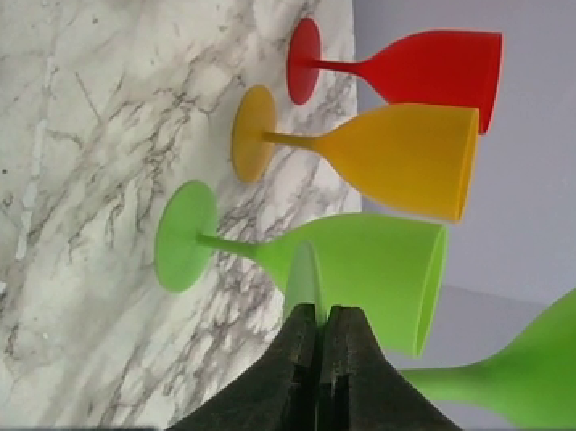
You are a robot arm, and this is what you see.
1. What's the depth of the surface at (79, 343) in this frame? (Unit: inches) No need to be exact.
13 inches
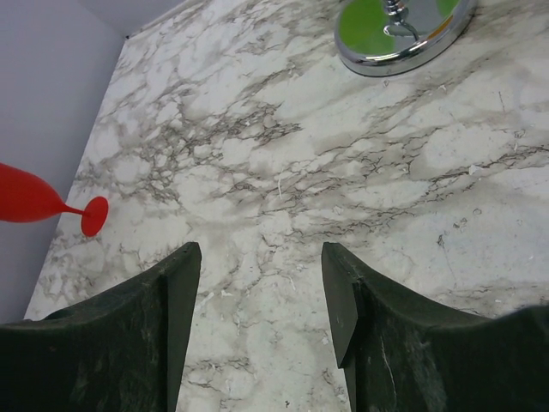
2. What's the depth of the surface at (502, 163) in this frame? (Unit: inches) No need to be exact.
11 inches
